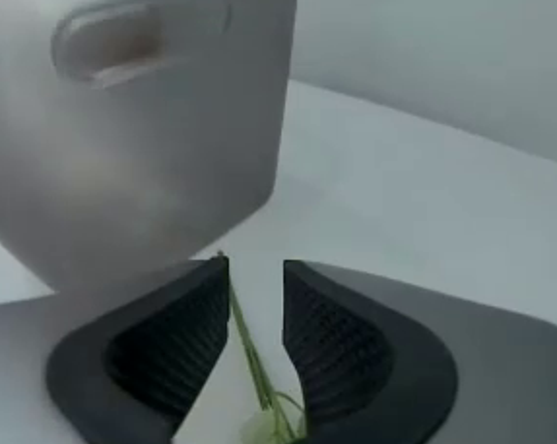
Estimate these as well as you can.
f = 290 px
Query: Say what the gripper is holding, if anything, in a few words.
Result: nothing firmly held; the fingers are open
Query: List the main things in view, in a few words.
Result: grey object with an oval slot, black gripper fingers, thin green stems with a pale end, white surface
Query: Is the separation between point (338, 330) and the camera under 35 millimetres? True or false?
Result: false
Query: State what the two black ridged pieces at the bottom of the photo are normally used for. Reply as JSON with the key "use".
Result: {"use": "grasping and holding objects"}
